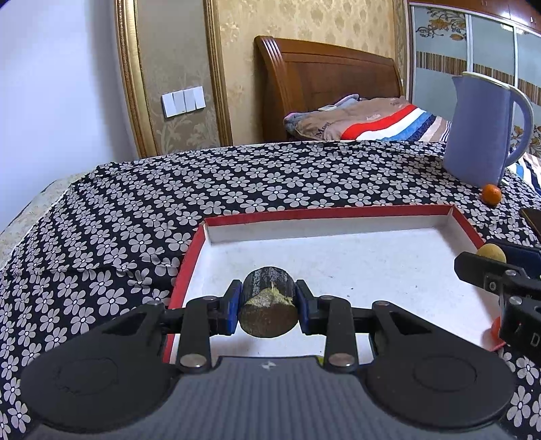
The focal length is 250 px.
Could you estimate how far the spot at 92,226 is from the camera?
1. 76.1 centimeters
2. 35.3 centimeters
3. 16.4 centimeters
2
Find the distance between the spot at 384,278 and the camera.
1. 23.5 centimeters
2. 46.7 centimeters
1
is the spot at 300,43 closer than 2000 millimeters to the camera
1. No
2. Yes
2
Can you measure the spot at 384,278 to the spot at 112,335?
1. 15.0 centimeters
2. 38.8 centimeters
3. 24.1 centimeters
3
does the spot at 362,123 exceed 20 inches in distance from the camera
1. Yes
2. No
1
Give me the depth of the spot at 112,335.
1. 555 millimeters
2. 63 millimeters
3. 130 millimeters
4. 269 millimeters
2
